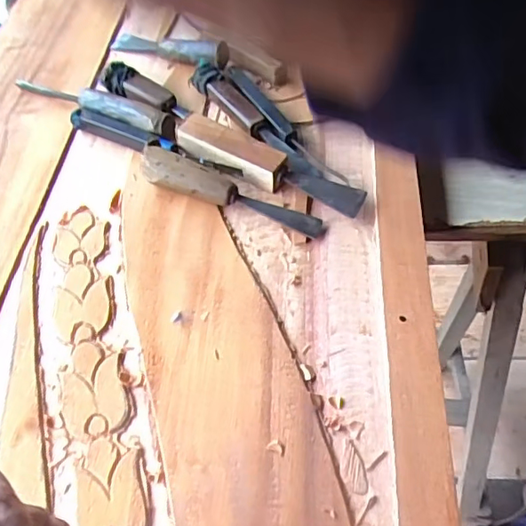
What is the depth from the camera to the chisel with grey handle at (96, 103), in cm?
66.0
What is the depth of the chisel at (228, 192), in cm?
56.7
